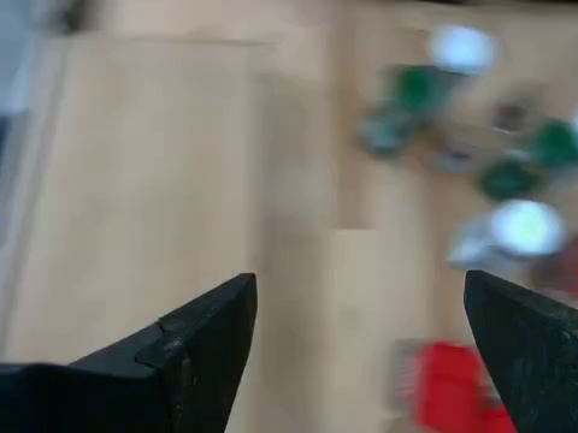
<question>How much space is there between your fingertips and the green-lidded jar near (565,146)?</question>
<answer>12.9 in.</answer>
